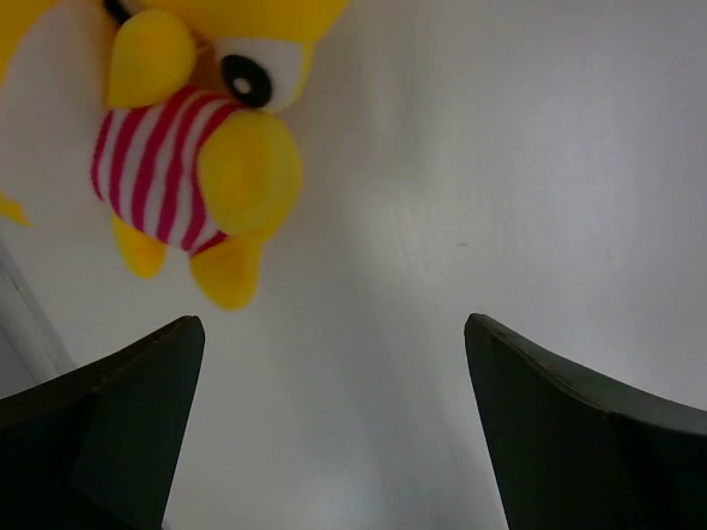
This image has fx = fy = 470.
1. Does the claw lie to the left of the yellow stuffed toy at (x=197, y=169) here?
no
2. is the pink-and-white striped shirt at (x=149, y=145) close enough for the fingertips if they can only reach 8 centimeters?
no
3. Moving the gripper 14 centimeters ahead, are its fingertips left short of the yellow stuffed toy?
no
